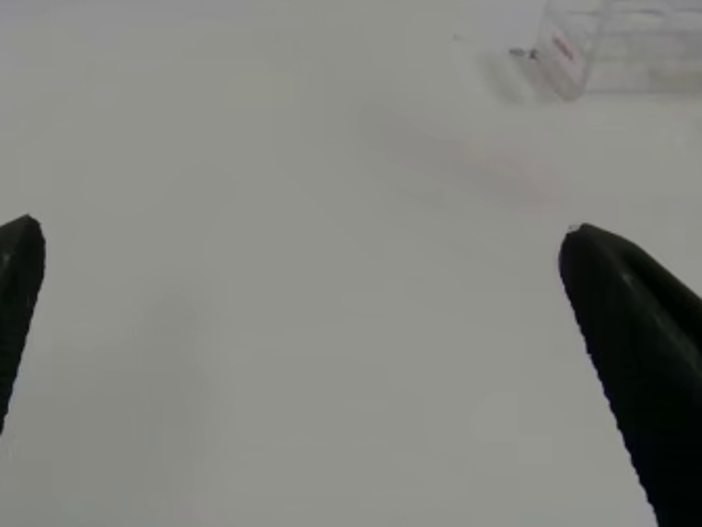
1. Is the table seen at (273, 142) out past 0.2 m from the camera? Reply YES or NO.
YES
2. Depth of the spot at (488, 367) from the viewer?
0.291 m
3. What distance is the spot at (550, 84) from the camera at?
0.478 m
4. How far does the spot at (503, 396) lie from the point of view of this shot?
0.281 m
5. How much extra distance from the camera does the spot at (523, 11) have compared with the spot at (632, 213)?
0.191 m
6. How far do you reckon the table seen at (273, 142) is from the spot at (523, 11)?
0.276 m
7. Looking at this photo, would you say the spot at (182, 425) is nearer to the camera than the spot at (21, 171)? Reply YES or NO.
YES
